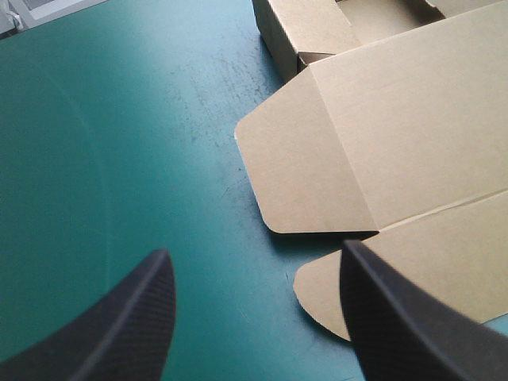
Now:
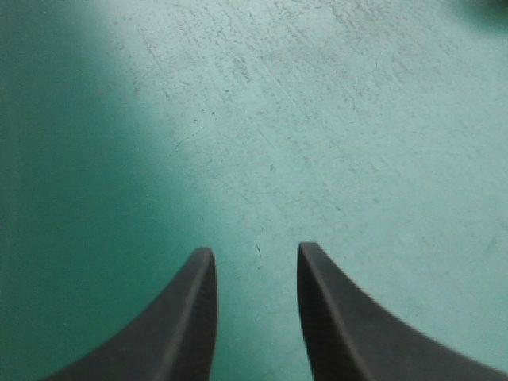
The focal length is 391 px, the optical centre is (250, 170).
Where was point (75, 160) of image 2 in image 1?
[151, 196]
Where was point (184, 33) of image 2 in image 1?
[229, 89]
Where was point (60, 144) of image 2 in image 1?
[138, 181]
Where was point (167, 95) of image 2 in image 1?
[217, 145]
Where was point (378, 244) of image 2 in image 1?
hidden
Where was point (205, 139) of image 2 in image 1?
[247, 186]
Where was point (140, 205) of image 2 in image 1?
[202, 235]
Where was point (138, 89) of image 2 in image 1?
[194, 138]
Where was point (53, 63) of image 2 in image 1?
[125, 107]
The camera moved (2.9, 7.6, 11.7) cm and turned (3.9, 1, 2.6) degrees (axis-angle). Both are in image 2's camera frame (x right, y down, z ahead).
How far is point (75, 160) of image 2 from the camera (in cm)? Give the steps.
Match in image 1: (151, 196)
Lens distortion: small
Corrected for the turn = (151, 196) rotated by (-3.9, -1, -2.6) degrees = (145, 228)
Disparity in x = 145 - 75 = 70 px
Pixels from centre = 145 - 250 = -105 px
Depth = (focal length * move right - pixels from centre * move ahead) / disparity = (391 * 2.9 - (-105) * 11.7) / 70 = (1133.9 - (-1228.5)) / 70 = 2362.4 / 70 = 33.7 cm
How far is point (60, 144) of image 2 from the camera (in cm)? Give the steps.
Match in image 1: (138, 181)
Lens distortion: small
Corrected for the turn = (138, 181) rotated by (-3.9, -1, -2.6) degrees = (131, 213)
Disparity in x = 131 - 60 = 71 px
Pixels from centre = 131 - 250 = -119 px
Depth = (focal length * move right - pixels from centre * move ahead) / disparity = (391 * 2.9 - (-119) * 11.7) / 71 = (1133.9 - (-1392.3)) / 71 = 2526.2 / 71 = 35.6 cm
